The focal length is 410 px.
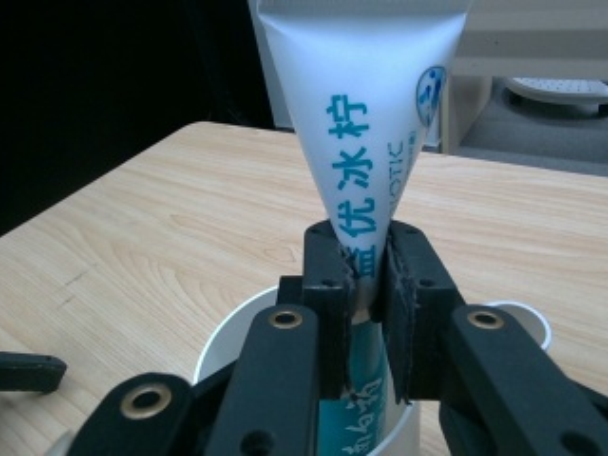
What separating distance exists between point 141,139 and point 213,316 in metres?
1.24

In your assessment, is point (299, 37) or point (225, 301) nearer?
point (299, 37)

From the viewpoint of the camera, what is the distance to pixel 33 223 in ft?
1.49

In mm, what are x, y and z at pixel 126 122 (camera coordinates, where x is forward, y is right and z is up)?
(1325, -557, 333)

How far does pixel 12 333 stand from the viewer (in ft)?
1.06

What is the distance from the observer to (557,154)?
138.5 cm

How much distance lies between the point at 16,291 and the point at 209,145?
10.34 inches

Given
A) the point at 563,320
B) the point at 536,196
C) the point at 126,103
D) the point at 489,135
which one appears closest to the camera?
the point at 563,320

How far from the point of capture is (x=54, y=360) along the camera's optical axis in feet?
0.86

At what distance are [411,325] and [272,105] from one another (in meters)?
1.69

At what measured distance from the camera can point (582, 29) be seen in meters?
1.03

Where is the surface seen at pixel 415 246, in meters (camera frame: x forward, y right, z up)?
(0.089, 0.024, -0.004)

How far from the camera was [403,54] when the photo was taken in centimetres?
6.9

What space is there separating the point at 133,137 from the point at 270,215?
114.2 cm

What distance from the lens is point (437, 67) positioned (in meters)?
0.07

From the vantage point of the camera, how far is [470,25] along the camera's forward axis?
1.18 metres

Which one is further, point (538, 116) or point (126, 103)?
point (538, 116)

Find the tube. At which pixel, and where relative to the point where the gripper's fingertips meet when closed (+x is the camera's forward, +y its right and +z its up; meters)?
(360, 122), offset (-0.037, -0.004, 0.026)
